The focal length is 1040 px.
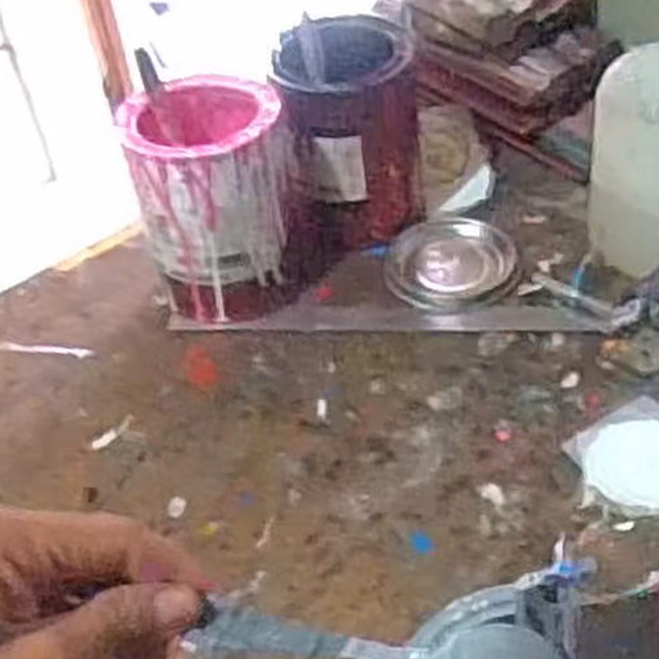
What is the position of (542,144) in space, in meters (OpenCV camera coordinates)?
(0.179, -0.154, 0.884)

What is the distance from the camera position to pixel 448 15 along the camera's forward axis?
87.7 cm

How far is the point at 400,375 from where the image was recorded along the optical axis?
71.8 centimetres

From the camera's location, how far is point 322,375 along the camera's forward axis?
72.6cm

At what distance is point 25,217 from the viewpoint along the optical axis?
175.7 cm

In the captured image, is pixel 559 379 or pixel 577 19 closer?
pixel 559 379

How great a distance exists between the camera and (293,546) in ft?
2.030

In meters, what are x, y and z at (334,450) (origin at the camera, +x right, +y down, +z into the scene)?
(0.004, 0.079, 0.671)

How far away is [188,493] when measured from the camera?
26.10 inches

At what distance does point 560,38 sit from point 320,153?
0.897 feet

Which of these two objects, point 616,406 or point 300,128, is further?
point 300,128

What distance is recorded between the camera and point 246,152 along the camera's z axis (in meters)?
0.707

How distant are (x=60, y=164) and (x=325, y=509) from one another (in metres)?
1.277

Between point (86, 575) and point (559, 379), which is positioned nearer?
point (86, 575)

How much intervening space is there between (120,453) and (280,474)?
0.114m

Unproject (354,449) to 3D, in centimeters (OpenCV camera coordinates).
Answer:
(1.6, 7.8, 67.1)

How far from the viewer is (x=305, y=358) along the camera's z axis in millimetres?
741

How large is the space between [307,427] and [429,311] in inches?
5.56

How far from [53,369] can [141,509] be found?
6.28 inches

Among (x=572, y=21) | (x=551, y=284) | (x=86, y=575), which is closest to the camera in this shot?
(x=86, y=575)

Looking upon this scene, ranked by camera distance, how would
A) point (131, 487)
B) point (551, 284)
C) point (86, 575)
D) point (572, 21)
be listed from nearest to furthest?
1. point (86, 575)
2. point (131, 487)
3. point (551, 284)
4. point (572, 21)

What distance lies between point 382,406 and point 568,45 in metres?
0.387

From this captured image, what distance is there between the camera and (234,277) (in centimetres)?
75.8
